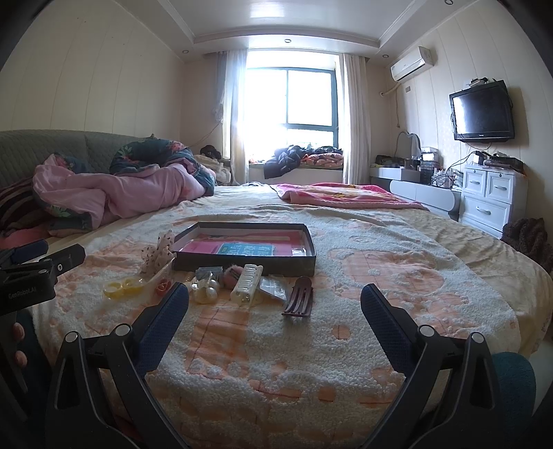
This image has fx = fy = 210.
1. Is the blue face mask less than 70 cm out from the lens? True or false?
No blue face mask in view, so I can't say.
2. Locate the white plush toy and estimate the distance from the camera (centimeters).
I can't answer that: there isn't a white plush toy in the photo.
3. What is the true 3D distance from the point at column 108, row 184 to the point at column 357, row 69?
distance from the point at column 108, row 184 to the point at column 357, row 69 is roughly 345 cm
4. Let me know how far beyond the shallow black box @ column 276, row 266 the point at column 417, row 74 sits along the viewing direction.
From the viewpoint, the point at column 417, row 74 is farther than the shallow black box @ column 276, row 266 by approximately 138 cm.
